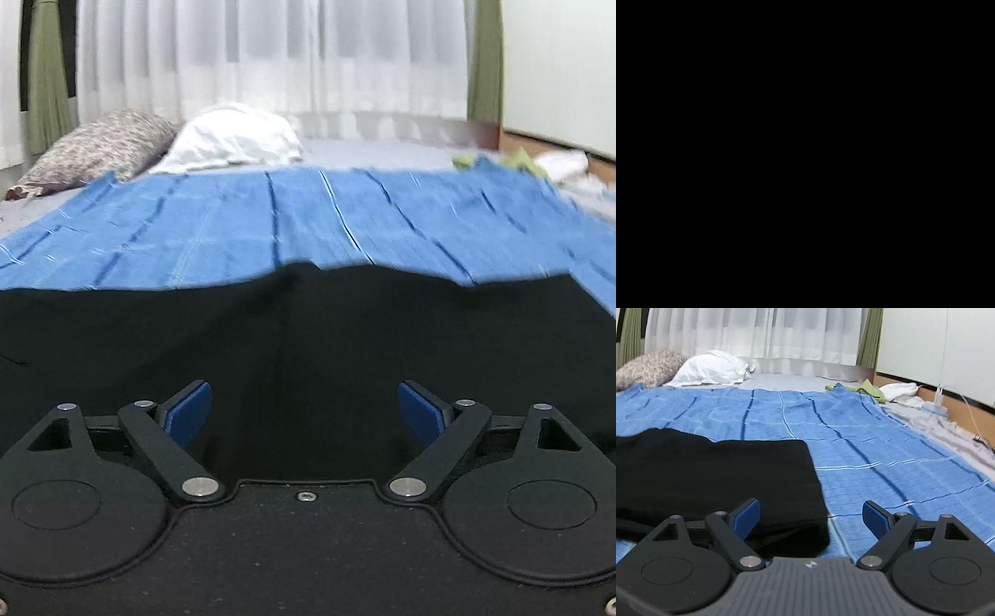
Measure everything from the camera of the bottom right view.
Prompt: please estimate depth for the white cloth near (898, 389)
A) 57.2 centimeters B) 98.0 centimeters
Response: B

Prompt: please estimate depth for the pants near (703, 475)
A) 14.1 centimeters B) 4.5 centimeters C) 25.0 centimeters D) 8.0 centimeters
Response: C

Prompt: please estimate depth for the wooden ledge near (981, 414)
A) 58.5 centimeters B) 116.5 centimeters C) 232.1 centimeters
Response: A

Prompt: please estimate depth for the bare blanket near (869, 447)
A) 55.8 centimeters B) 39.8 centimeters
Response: B

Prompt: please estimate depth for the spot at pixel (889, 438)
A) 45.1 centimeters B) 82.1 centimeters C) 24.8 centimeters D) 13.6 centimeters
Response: A

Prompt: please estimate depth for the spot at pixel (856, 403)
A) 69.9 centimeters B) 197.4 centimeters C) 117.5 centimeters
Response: A

